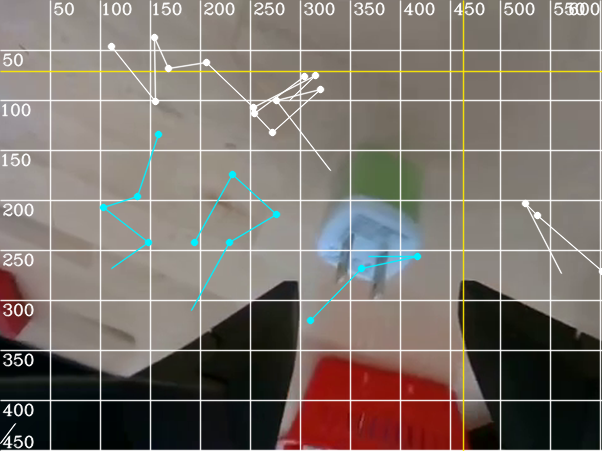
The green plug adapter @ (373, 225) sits 5.1 inches from the camera.
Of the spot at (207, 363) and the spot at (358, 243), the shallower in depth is the spot at (207, 363).
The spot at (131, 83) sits 6.0 inches from the camera.
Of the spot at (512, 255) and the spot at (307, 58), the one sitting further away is the spot at (512, 255).
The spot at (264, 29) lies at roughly 5.0 inches from the camera.
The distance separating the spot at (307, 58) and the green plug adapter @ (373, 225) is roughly 2.3 inches.
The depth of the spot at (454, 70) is 4.7 inches.
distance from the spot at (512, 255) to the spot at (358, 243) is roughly 3.1 inches
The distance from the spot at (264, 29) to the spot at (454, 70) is 2.3 inches.
